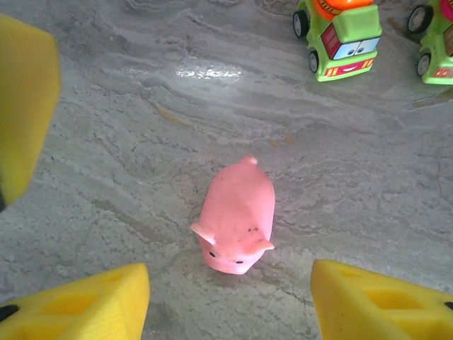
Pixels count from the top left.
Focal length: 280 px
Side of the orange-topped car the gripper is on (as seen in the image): left
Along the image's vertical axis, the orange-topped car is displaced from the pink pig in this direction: up.
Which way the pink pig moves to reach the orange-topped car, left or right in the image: right.
